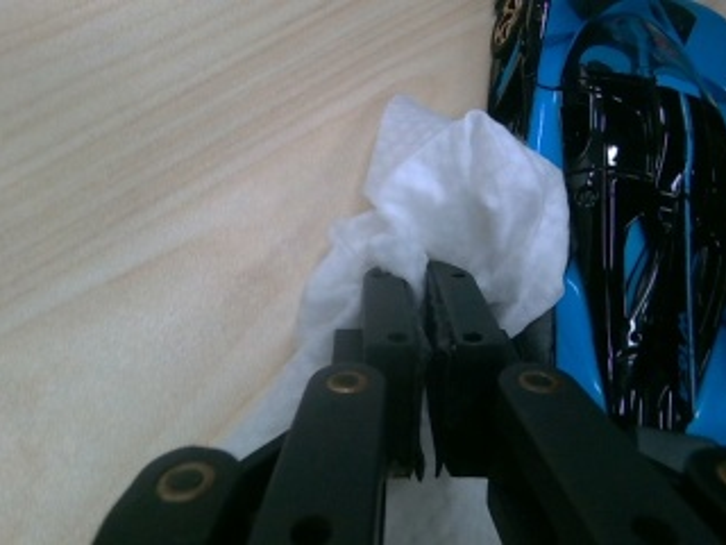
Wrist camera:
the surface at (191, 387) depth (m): 0.104
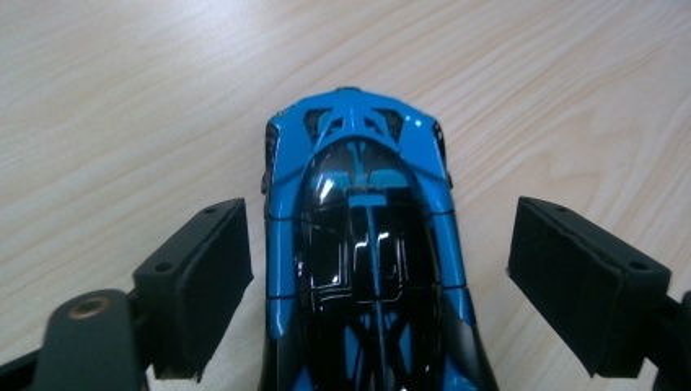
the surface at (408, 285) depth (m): 0.097
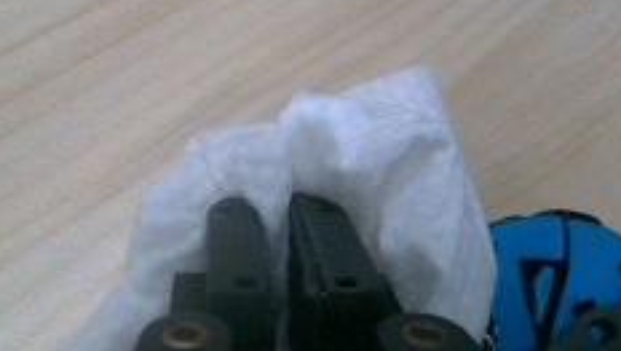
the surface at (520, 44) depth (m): 0.167
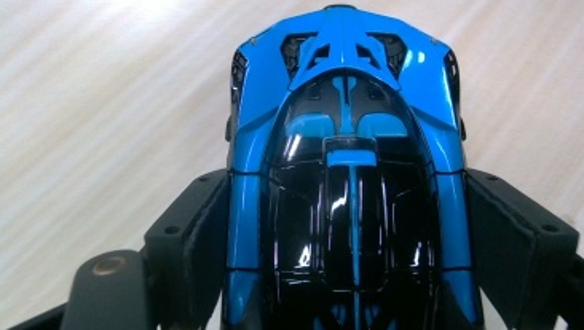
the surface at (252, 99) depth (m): 0.089
